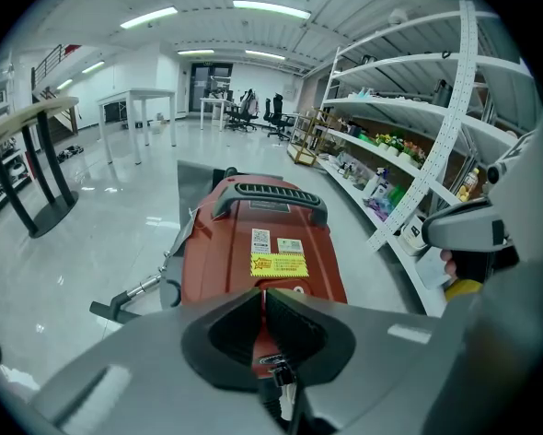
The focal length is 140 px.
**Give me the range from the camera to the surface at (x=205, y=138).**
2.160 m.

**Give me the range from the camera to the surface at (x=252, y=254).**
0.140 m.

**Give me the range from the camera to the surface at (x=352, y=184).**
1.280 m.

**Give me the range from the camera to the surface at (x=137, y=267).**
0.411 m.

**Give me the range from the camera to the surface at (x=391, y=241).**
0.736 m.

**Give me the range from the camera to the surface at (x=185, y=153).**
1.432 m.

